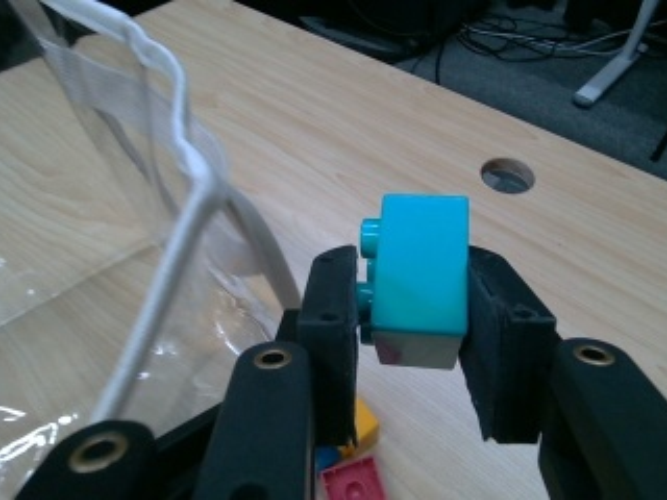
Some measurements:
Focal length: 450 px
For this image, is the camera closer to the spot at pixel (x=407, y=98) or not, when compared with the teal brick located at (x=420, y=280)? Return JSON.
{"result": false}
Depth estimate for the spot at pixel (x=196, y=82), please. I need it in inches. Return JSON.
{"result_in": 20.8}
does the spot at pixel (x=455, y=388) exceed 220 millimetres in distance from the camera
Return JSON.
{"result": true}
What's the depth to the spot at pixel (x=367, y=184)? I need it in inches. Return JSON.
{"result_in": 16.1}
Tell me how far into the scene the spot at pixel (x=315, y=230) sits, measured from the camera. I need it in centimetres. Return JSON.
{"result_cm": 37.9}
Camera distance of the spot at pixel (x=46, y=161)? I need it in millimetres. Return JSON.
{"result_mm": 455}
